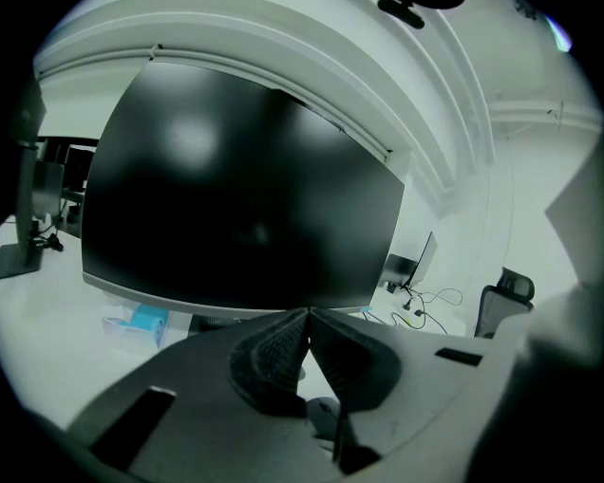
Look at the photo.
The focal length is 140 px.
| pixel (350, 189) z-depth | 0.21 m |
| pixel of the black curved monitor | (198, 140) |
